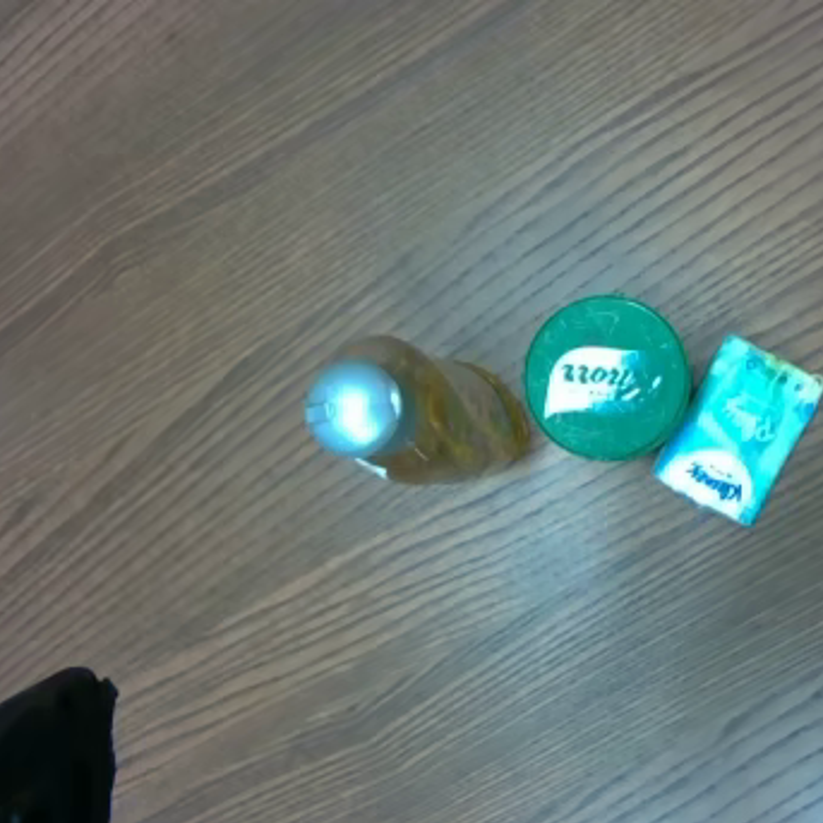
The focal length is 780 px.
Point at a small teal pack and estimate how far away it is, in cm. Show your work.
Location: (740, 430)
Opposite edges: (698, 504), (777, 359)
Size in pixels = √((777 - 698)² + (504 - 359)²) = 165 px
Real size ≈ 7.4 cm
Depth = focal length × real size / size in pixels = 780 × 7.4 / 165 = 35.0 cm
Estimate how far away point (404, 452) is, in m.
0.25
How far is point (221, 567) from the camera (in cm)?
42.4
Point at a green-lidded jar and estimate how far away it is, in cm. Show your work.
Location: (605, 380)
Opposite edges: (524, 377), (689, 377)
Size in pixels = 689 - 524 = 165 px
Real size ≈ 6.4 cm
Depth = focal length × real size / size in pixels = 780 × 6.4 / 165 = 30.3 cm
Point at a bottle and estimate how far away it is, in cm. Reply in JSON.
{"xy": [401, 413], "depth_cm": 23.7}
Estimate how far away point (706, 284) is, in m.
0.38
